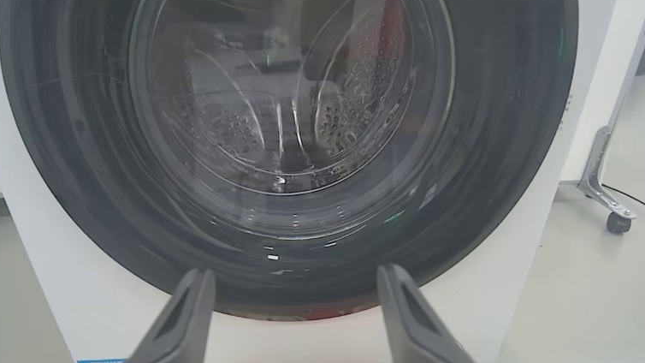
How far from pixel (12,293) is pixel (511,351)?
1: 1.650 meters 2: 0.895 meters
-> 2
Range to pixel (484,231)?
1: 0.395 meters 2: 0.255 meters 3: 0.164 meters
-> 1
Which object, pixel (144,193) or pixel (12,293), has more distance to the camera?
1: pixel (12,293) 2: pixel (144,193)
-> 1
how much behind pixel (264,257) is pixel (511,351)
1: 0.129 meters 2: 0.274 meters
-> 2
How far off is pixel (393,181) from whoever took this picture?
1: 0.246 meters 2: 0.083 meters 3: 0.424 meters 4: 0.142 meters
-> 3
